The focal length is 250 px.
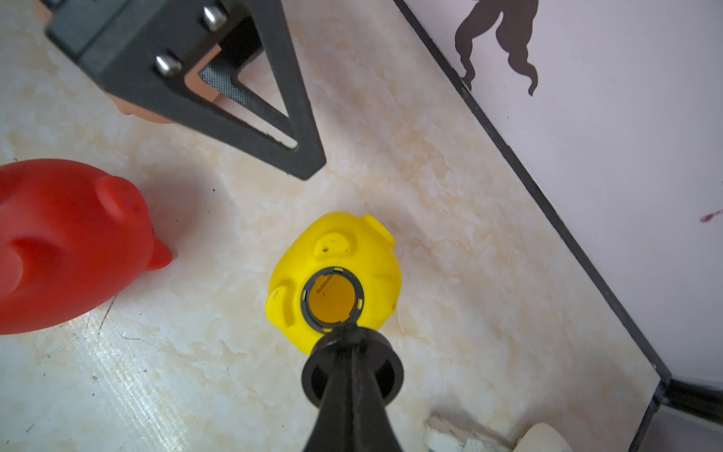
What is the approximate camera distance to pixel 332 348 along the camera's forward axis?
91 mm

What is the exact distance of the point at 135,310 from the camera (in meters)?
0.232

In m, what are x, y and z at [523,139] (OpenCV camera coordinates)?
(0.263, -0.111, 0.388)

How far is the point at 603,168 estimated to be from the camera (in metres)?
0.336

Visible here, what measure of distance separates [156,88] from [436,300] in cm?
30.9

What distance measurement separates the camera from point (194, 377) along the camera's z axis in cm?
23.4

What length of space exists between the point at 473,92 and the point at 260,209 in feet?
1.209

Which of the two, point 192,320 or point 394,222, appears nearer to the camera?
point 192,320

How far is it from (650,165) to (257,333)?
483 millimetres

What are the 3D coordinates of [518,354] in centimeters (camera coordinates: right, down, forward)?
(21.1, 16.2, 32.1)

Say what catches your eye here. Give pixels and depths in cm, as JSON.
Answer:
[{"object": "black round plug", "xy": [393, 368], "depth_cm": 9.3}]

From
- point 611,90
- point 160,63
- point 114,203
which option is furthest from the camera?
point 611,90

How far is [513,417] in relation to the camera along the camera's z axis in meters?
0.303

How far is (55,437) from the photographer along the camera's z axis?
0.204m

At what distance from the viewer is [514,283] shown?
0.339 meters

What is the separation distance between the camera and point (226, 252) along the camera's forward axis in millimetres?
260

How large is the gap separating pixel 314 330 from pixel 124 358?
0.596 feet

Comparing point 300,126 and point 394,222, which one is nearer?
point 300,126
